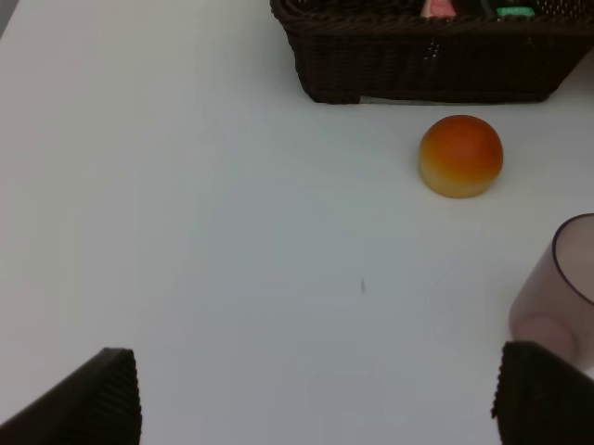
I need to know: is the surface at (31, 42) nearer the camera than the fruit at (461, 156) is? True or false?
false
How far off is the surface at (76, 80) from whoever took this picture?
54.3 centimetres
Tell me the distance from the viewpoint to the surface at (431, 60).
47.0 centimetres
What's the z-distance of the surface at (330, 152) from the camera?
49.3 centimetres
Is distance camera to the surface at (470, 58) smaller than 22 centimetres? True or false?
false
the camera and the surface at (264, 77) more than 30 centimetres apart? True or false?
true
